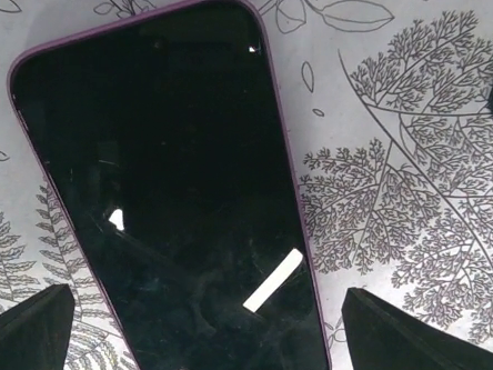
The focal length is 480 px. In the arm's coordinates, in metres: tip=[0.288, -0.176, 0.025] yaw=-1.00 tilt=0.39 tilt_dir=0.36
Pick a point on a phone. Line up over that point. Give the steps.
Phone: at (147, 106)
Where the gripper would land: (207, 276)
Offset right in the picture ≈ -0.016 m
Offset up in the picture ≈ 0.058 m
Picture right, in the arm's axes = (cos(yaw), sin(yaw)) = (cos(-1.00), sin(-1.00)) = (0.540, -0.841)
Picture up, in the arm's axes = (-sin(yaw), cos(yaw)) = (0.841, 0.540)
Move = offset right × picture right + offset up × picture up = -0.016 × (0.540, -0.841) + 0.058 × (0.841, 0.540) = (0.040, 0.045) m
Goal = tip + move = (0.288, -0.176) + (0.040, 0.045) = (0.328, -0.131) m
Length of the move = √(0.040² + 0.045²) = 0.060 m
Already lined up (within 0.02 m)? 0.060 ≥ 0.02, so no
